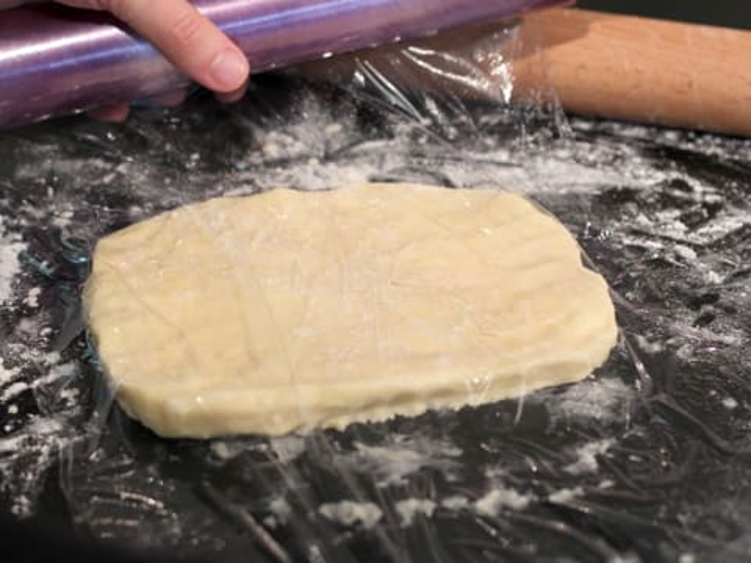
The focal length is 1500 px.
A ruler laid along the pale yellow dough at (x=338, y=307) would read about 195 millimetres.
The distance between the lens and the pale yellow dough at (x=338, y=307) is 567 millimetres.
